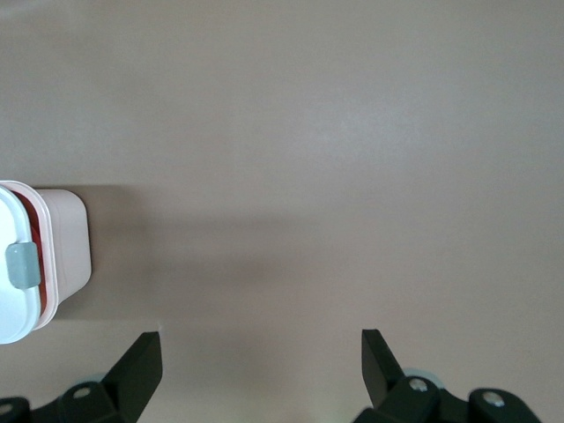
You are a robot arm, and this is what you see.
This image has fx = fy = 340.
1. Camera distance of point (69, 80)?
About 61.2 centimeters.
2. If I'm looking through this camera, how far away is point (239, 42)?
That's 58.5 centimeters.
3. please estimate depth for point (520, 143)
It's roughly 58.1 centimeters from the lens.
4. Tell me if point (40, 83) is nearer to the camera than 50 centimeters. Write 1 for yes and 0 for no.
0
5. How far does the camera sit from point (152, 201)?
63.4 centimeters or so.
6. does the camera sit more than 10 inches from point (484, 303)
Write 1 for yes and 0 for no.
1
